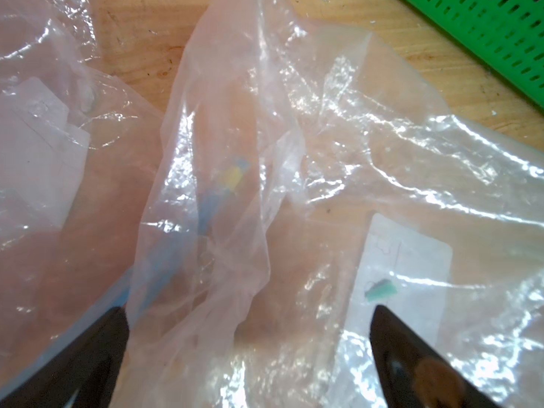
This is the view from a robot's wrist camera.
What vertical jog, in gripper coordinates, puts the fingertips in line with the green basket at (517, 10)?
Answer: You'd move 10.5 centimeters up.
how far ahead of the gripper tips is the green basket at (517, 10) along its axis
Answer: About 11.9 centimeters along the axis.
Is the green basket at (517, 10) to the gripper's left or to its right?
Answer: Should be right.
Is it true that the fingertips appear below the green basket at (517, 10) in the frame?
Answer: Yes.
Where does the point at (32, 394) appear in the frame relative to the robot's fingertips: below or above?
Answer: In the frame, the point at (32, 394) is below the robot's fingertips.
